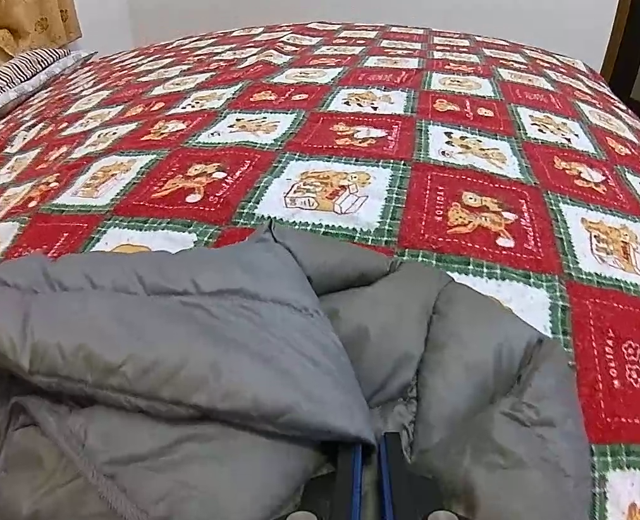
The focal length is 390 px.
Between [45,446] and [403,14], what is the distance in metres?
1.92

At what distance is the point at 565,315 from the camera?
16.5cm

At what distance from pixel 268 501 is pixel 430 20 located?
1915 mm

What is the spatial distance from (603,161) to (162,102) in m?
0.50

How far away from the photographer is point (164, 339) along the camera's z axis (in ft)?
0.37

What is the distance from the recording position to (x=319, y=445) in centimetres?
10.4

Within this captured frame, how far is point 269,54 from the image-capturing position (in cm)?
57.8

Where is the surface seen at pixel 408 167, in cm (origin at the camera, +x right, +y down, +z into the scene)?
(6.1, -6.7, 26.6)

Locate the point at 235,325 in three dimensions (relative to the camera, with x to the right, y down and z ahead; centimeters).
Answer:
(-2.6, 2.0, 11.8)

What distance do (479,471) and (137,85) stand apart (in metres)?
0.68

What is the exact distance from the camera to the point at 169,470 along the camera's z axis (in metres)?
0.10

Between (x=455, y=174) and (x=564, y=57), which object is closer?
(x=455, y=174)

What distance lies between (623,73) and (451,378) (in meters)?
3.72

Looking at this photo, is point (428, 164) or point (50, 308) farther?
point (428, 164)

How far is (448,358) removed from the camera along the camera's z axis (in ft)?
0.41

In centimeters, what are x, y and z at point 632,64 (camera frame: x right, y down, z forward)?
(249.9, -189.1, 221.1)

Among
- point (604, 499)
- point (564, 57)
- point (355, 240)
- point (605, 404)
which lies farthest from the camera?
point (564, 57)

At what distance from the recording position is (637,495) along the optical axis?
3.71 inches

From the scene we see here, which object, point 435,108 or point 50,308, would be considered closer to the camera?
point 50,308

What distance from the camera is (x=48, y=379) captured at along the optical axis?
114mm

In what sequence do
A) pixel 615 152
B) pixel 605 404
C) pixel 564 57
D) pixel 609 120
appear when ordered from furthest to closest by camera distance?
pixel 564 57 → pixel 609 120 → pixel 615 152 → pixel 605 404

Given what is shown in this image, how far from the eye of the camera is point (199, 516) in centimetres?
8.8

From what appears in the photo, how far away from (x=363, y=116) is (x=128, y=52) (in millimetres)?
1009
